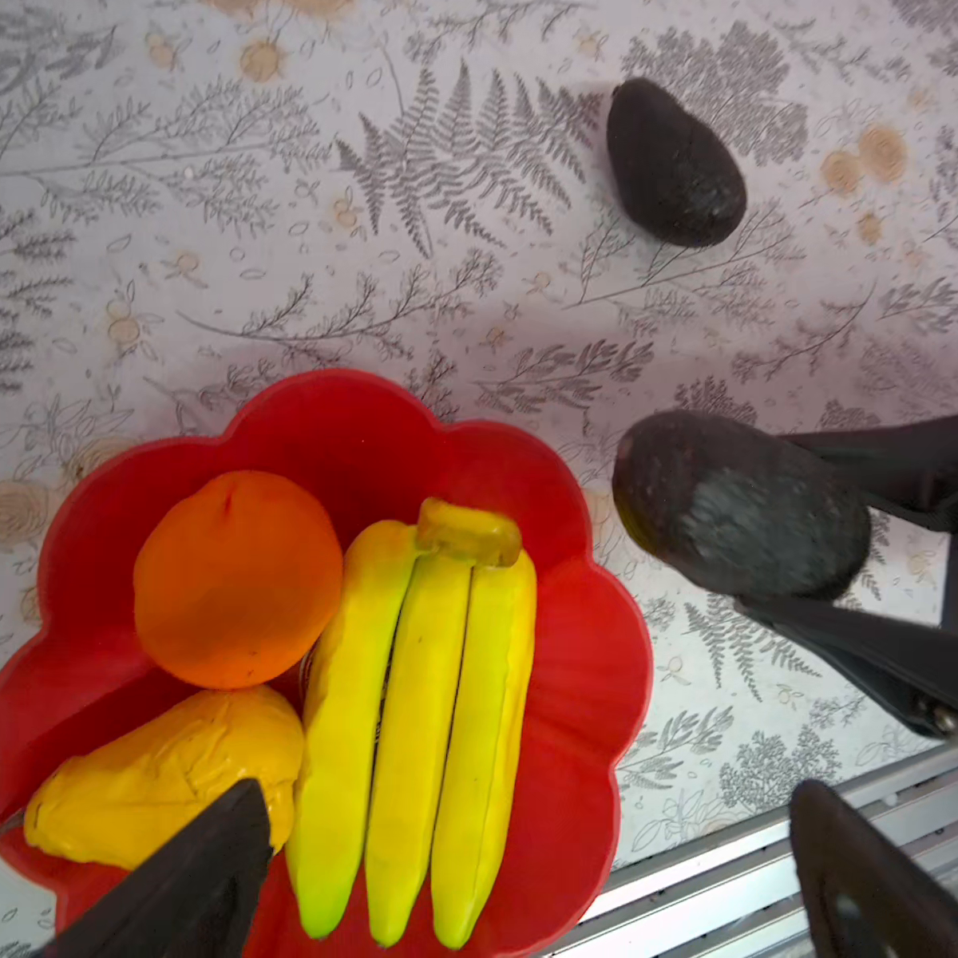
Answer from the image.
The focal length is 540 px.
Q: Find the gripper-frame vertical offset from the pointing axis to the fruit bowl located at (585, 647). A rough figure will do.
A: 8 cm down.
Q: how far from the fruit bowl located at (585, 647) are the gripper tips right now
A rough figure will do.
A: 16 cm.
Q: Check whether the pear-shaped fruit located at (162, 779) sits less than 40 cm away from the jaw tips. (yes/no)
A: Yes.
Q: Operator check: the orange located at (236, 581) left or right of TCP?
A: Left.
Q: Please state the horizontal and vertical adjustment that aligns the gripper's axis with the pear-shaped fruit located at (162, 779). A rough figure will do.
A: 13 cm to the left; 8 cm down.
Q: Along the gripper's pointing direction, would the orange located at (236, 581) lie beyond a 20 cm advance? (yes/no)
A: No.
